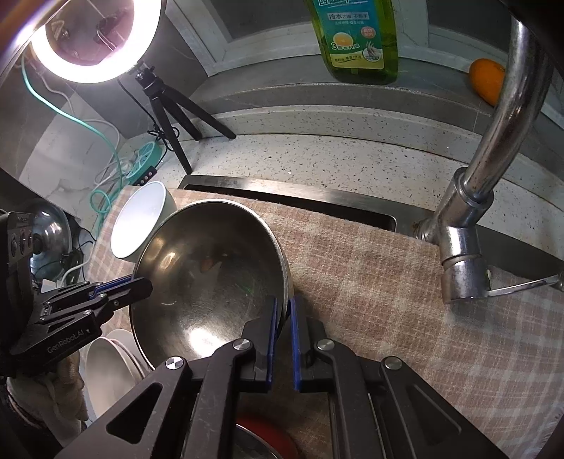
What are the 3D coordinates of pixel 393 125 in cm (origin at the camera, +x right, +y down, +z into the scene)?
(13.9, -15.1, 21.9)

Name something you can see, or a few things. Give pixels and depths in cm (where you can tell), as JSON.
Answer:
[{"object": "chrome faucet", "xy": [494, 141]}, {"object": "steel bowl", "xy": [212, 275], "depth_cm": 17.6}]

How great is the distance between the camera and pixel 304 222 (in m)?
0.210

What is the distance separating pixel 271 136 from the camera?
324mm

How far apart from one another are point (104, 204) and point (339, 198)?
66.5cm

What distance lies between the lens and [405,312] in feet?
0.499

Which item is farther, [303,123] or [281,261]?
[303,123]

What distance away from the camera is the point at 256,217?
0.142 meters

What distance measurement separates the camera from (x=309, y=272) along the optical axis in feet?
0.630

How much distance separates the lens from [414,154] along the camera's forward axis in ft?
0.761

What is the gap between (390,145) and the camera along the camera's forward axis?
0.248m

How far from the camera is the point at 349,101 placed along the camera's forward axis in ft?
0.729

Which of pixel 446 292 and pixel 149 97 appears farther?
pixel 149 97

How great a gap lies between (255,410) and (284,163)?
0.301 metres

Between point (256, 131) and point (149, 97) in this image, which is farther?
point (256, 131)

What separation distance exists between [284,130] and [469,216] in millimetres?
282

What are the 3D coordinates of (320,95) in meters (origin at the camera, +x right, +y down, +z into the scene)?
(0.049, -0.194, 0.233)

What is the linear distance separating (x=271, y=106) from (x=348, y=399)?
34.2 centimetres
